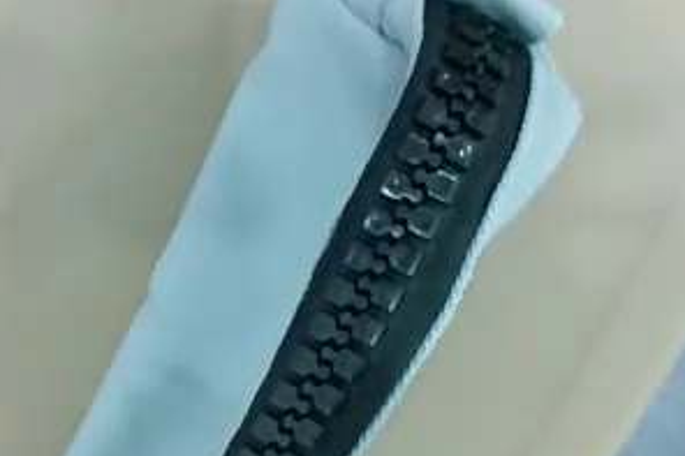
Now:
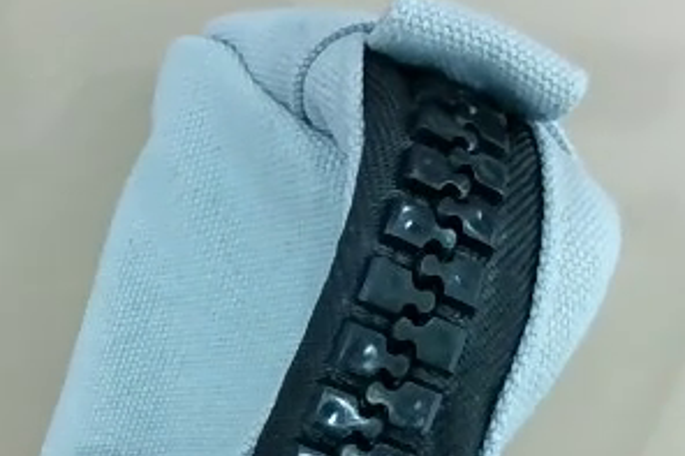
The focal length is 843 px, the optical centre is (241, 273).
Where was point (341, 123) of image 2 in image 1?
[407, 34]
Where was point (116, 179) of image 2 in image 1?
[234, 78]
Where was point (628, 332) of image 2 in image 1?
[599, 237]
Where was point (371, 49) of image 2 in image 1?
out of view
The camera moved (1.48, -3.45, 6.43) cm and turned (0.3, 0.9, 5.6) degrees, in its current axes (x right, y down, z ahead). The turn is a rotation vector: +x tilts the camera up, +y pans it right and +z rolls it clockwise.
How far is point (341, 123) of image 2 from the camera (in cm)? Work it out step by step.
Match in image 1: (407, 34)
Lens distortion: too large to triangulate
Depth by eye ≈ 11.4 cm
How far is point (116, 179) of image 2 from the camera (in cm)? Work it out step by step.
Match in image 1: (234, 78)
Lens distortion: small
Without the rotation = (234, 78) rotated by (-0.3, -0.9, -5.6) degrees = (202, 85)
Shift in y = 85 - 179 = -94 px
Pixels from centre = 85 - 273 = -188 px
Depth = (focal length * move down - pixels from centre * move ahead) / shift = (843 * (-3.45) - (-188) * 6.43) / (-94) = (-2908.35 - (-1208.84)) / (-94) = -1699.51 / (-94) = 18.1 cm
